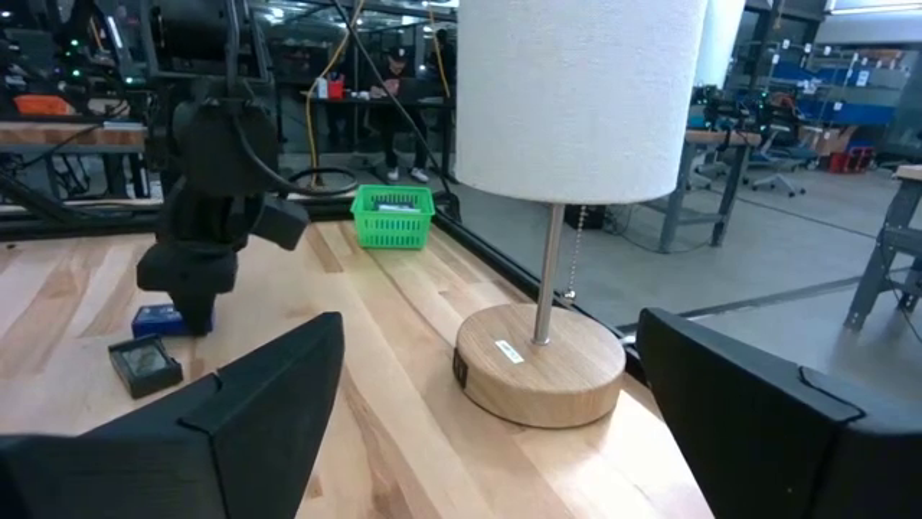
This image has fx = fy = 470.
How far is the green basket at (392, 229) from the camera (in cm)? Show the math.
True size: about 10.1 cm
Edges: (354, 215), (429, 218)
Size in pixels = sqrt((429 - 354)^2 + (218 - 215)^2) = 75 px
Distance from the camera = focal length * true size / size in pixels = 470 * 10.1 / 75 = 63.3 cm
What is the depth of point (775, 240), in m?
3.72
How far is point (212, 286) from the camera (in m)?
0.36
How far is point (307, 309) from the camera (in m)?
0.48
